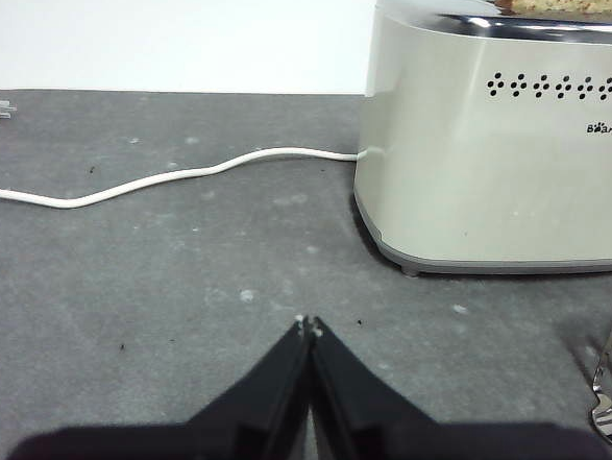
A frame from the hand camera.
1. Let me know the depth of the spot at x=120, y=187.
Options: 215 millimetres | 442 millimetres
442 millimetres
2. Tell me the distance between the camera and the spot at x=131, y=293.
Options: 323 millimetres | 524 millimetres
323 millimetres
3. Give the depth of the spot at x=342, y=143 relative to the camera.
Options: 576 millimetres | 392 millimetres
576 millimetres
4. What's farther from the viewpoint: the spot at x=147, y=102 or the spot at x=576, y=180?
Options: the spot at x=147, y=102 | the spot at x=576, y=180
the spot at x=147, y=102
5. distance camera the spot at x=161, y=201
Options: 693 millimetres | 433 millimetres
433 millimetres
6. What depth would a depth sensor at the camera report for the spot at x=81, y=233?
Options: 383 millimetres | 226 millimetres
383 millimetres
7. The spot at x=81, y=233 to the spot at x=576, y=180, how far?
Options: 590 millimetres | 362 millimetres
362 millimetres
